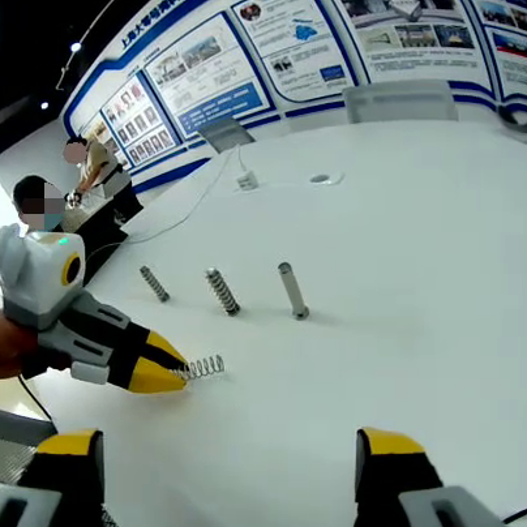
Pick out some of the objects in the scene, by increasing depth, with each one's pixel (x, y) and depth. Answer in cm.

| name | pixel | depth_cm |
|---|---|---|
| metal bolt | [300, 311] | 24.8 |
| white power adapter | [247, 181] | 55.2 |
| gray chair | [223, 135] | 184.1 |

